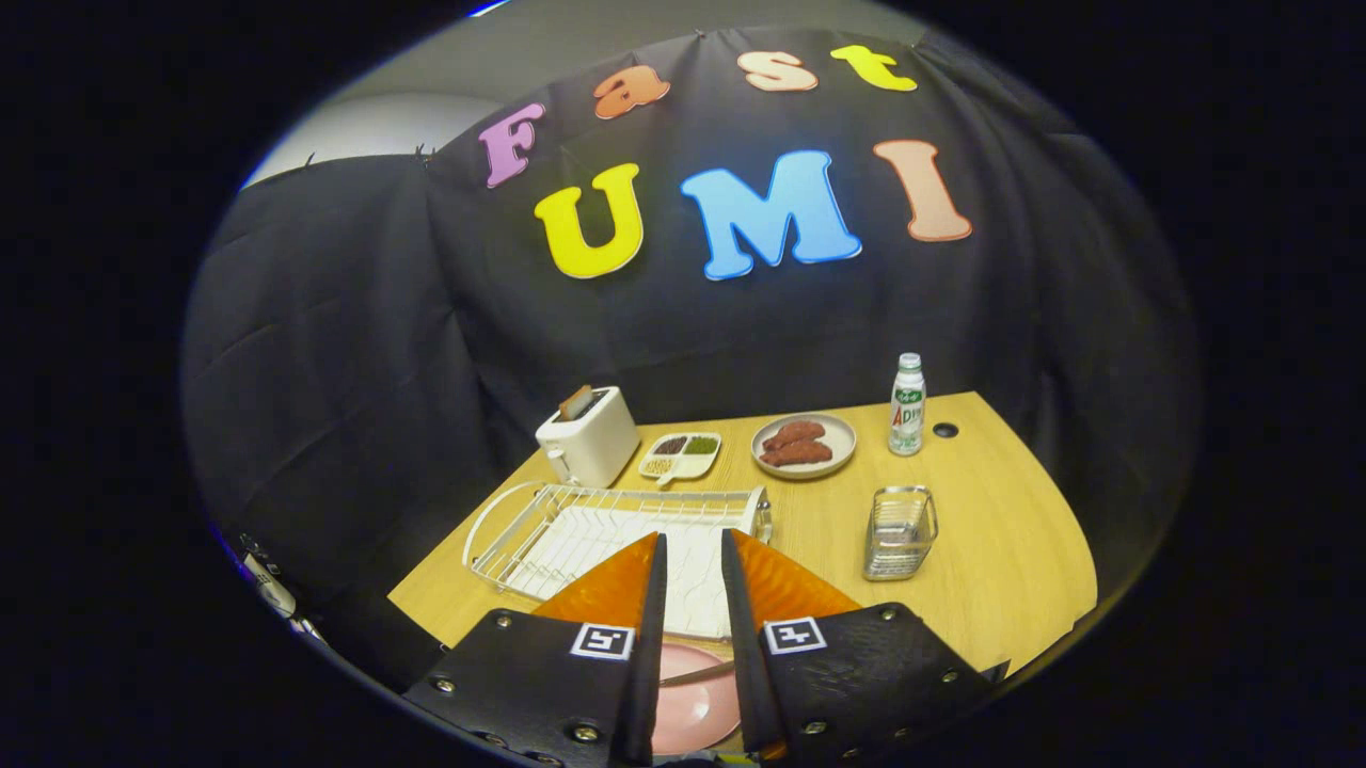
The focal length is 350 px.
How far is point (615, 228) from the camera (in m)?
0.71
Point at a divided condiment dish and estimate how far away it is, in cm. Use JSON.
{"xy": [681, 454], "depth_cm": 71.1}
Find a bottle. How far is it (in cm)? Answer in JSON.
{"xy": [907, 404], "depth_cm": 48.5}
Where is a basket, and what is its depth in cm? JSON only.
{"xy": [900, 531], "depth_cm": 35.0}
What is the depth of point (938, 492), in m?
0.42
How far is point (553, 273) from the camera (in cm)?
79.5
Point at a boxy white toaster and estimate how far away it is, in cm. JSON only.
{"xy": [587, 435], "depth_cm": 62.6}
